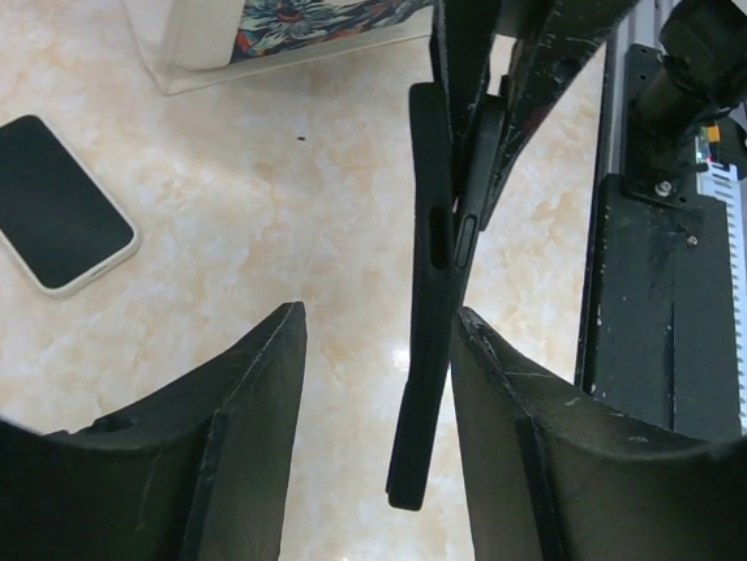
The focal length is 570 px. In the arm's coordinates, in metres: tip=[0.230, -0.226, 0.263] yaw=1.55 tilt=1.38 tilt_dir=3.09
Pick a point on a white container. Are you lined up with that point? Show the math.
White container: pixel (247, 3)
Spot straight below the gripper: (328, 463)
Error right in the picture: about -0.075 m
Error up in the picture: about 0.299 m
Picture right, in the arm's axes = (cos(yaw), sin(yaw)) = (cos(1.55), sin(1.55)) = (0.021, 1.000)
Picture up, in the arm's axes = (-sin(yaw), cos(yaw)) = (-1.000, 0.021)
Move = error right * picture right + error up * picture up = -0.075 * (0.021, 1.000) + 0.299 * (-1.000, 0.021) = (-0.301, -0.069) m
New position = tip + move = (0.230, -0.226) + (-0.301, -0.069) = (-0.071, -0.295) m
Length of the move = sqrt((-0.301)^2 + (-0.069)^2) = 0.309 m
Lined up (within 0.02 m)? 0.309 >= 0.02, so no
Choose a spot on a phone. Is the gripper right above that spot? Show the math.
Phone: pixel (61, 225)
Spot straight below the gripper: (328, 463)
Error right in the picture: about -0.197 m
Error up in the picture: about 0.154 m
Picture right, in the arm's axes = (cos(yaw), sin(yaw)) = (cos(1.55), sin(1.55)) = (0.021, 1.000)
Picture up, in the arm's axes = (-sin(yaw), cos(yaw)) = (-1.000, 0.021)
Move = error right * picture right + error up * picture up = -0.197 * (0.021, 1.000) + 0.154 * (-1.000, 0.021) = (-0.158, -0.194) m
New position = tip + move = (0.230, -0.226) + (-0.158, -0.194) = (0.072, -0.420) m
Length of the move = sqrt((-0.158)^2 + (-0.194)^2) = 0.250 m
Lined up (within 0.02 m)? 0.250 >= 0.02, so no
